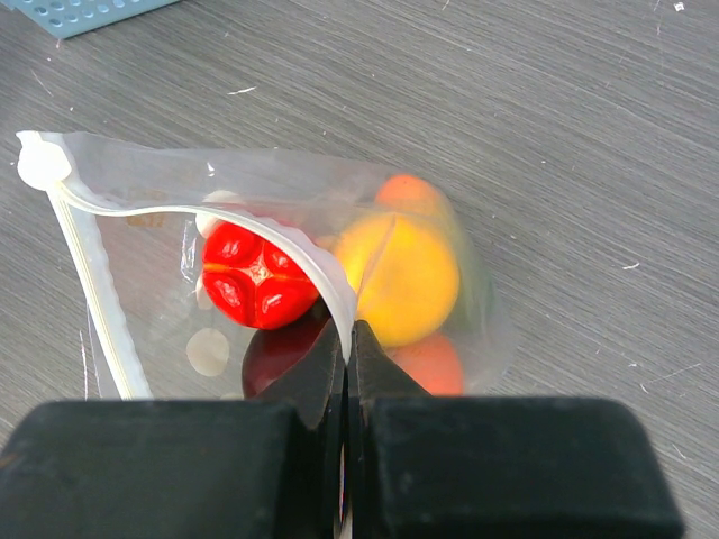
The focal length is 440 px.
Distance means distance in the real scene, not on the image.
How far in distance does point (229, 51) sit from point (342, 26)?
10.0cm

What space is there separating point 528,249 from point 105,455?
0.34 meters

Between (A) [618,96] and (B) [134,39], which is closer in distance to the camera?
(A) [618,96]

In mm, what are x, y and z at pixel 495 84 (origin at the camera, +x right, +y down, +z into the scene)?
(114, -153, 352)

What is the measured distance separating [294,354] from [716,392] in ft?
0.99

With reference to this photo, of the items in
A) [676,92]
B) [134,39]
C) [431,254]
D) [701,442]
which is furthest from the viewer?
[134,39]

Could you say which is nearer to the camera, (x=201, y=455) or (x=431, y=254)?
(x=201, y=455)

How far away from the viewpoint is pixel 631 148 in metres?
0.34

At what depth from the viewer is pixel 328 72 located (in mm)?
369

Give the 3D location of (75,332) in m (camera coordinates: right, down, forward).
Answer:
(-0.235, 0.049, 0.370)

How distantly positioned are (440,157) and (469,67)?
0.08m

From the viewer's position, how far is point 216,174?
0.37m

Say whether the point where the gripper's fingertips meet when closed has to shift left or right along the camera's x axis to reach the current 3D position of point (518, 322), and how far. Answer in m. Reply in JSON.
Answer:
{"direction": "right", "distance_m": 0.126}

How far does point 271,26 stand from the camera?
14.95 inches

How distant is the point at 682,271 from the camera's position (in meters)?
0.32

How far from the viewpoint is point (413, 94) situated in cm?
35.9

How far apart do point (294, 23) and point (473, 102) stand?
16.9cm

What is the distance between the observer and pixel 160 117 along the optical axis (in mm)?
382

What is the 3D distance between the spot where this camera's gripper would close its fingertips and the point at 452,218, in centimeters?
21.7

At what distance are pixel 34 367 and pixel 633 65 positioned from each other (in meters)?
0.55

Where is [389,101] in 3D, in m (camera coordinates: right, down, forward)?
(0.029, -0.142, 0.361)

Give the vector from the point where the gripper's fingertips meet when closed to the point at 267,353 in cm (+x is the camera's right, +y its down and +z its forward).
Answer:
(-4.4, 2.5, 8.9)

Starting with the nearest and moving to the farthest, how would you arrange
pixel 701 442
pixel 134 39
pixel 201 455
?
pixel 201 455, pixel 701 442, pixel 134 39

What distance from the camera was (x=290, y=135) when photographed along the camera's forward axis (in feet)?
1.20

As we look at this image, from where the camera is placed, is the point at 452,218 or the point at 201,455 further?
the point at 452,218

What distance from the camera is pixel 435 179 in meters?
0.35

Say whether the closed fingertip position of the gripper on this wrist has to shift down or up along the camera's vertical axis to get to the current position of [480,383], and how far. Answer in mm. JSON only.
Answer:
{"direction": "down", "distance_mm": 64}
